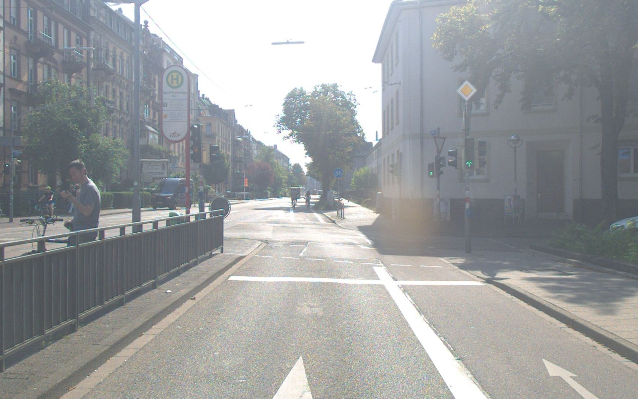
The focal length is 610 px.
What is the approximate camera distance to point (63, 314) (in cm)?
594

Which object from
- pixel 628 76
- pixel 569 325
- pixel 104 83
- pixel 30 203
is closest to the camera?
pixel 569 325

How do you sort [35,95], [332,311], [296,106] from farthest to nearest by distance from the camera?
[296,106], [35,95], [332,311]

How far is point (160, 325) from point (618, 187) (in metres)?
20.7

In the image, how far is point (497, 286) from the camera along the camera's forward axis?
1088cm

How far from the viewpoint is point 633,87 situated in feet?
84.7

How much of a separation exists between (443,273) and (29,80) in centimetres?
4279

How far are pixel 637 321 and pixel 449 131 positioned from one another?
23.0 meters

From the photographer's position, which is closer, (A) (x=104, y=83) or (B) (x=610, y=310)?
(B) (x=610, y=310)

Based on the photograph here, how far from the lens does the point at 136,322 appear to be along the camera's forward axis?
273 inches

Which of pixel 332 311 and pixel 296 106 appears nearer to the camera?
pixel 332 311

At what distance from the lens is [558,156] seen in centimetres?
2807

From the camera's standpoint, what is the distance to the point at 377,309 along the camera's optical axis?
324 inches

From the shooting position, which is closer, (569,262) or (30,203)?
(569,262)

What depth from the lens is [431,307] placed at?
28.8 feet

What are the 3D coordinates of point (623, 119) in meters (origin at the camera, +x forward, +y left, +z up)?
(25.94, -13.08, 3.28)

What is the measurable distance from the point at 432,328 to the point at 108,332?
11.9ft

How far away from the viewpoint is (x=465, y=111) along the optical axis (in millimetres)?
29355

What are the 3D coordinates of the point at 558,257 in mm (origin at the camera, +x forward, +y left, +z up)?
(14384, -5671, -1315)

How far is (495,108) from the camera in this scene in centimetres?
2416

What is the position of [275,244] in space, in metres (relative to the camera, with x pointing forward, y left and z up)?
(18.52, 1.32, -1.29)

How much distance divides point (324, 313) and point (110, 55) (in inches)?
2406

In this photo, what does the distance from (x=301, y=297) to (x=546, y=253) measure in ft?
27.3
